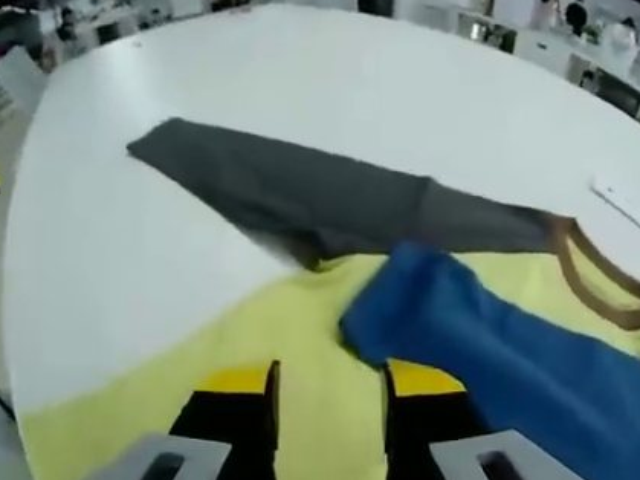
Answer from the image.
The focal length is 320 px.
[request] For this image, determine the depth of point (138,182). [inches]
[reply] ~11.4 in.
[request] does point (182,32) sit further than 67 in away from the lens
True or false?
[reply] False.
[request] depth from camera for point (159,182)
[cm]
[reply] ~28.8 cm.
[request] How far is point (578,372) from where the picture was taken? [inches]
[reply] ~5.8 in.
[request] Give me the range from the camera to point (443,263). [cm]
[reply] ~20.7 cm.
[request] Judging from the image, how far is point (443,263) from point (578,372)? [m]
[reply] ~0.125 m.
